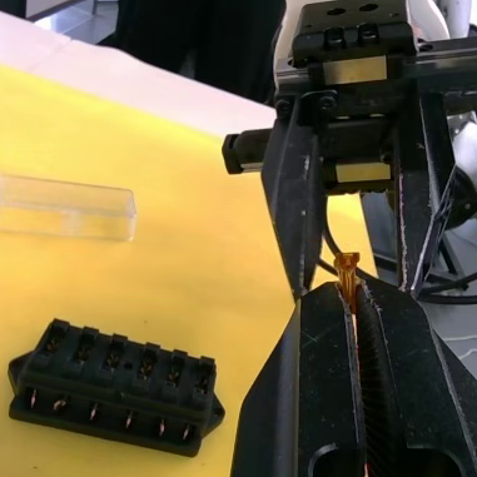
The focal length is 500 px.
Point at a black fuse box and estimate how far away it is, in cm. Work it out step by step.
Location: (87, 381)
Edge pixels: (11, 363), (223, 410)
Span in pixels = sqrt((223 - 11)^2 + (410 - 363)^2) = 217 px
Actual span ≈ 11.0 cm
Distance from the camera = focal length * actual span / span in pixels = 500 * 11.0 / 217 = 25.3 cm
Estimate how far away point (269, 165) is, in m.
0.156
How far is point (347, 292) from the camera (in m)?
0.094
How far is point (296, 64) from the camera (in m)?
0.155
